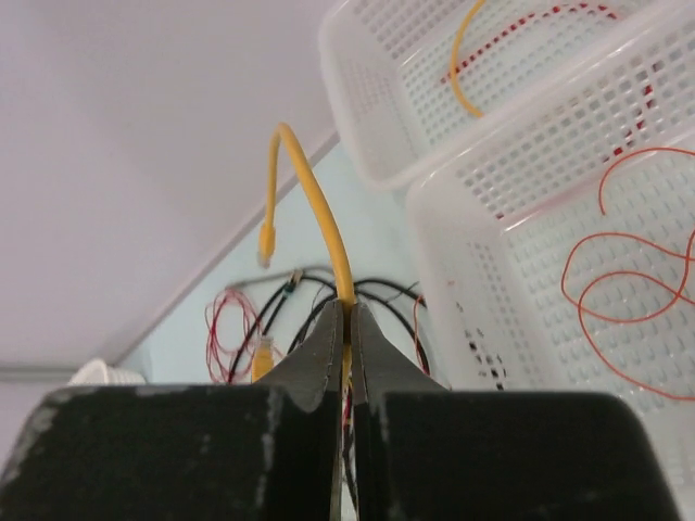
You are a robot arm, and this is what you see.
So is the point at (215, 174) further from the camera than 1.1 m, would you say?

no

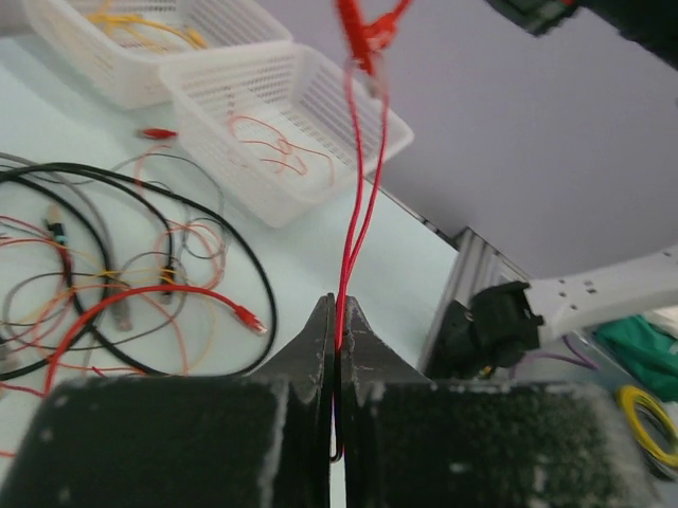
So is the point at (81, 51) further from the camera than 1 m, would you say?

no

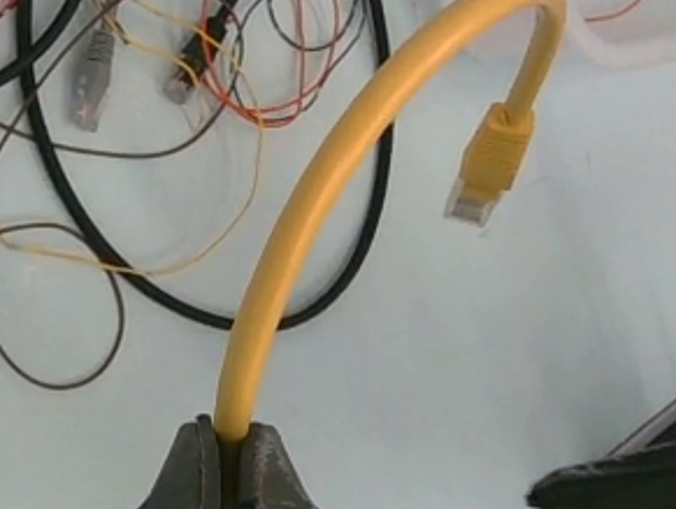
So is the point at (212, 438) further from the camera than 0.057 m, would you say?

yes

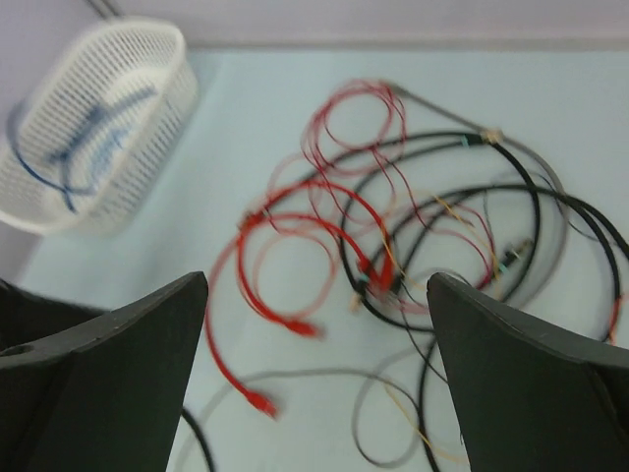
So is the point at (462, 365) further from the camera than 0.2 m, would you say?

no

